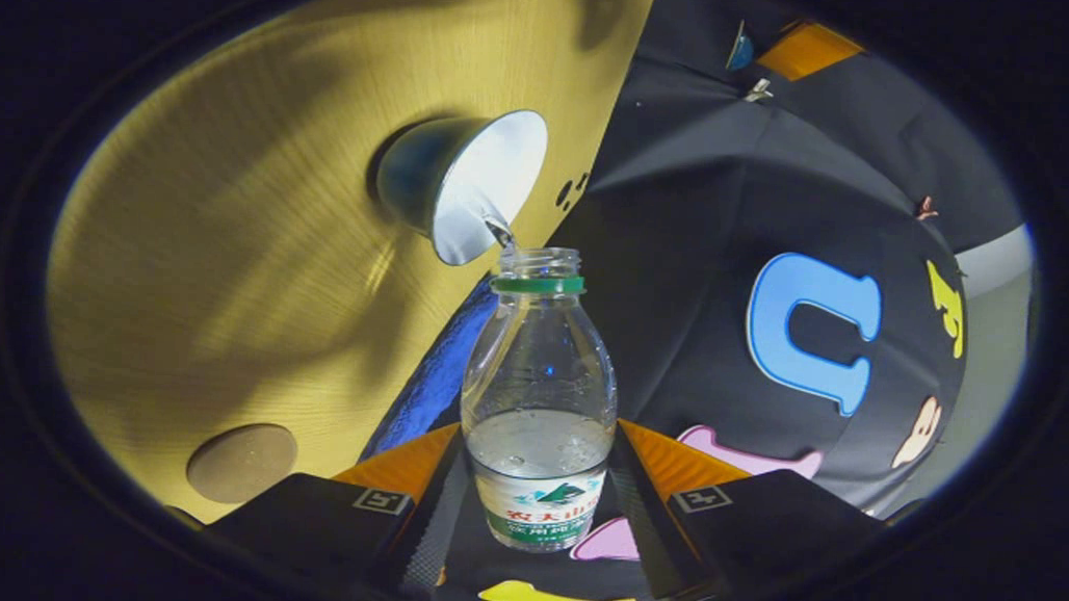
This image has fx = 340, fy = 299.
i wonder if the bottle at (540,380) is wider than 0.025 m Yep.
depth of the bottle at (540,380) ~115 mm.
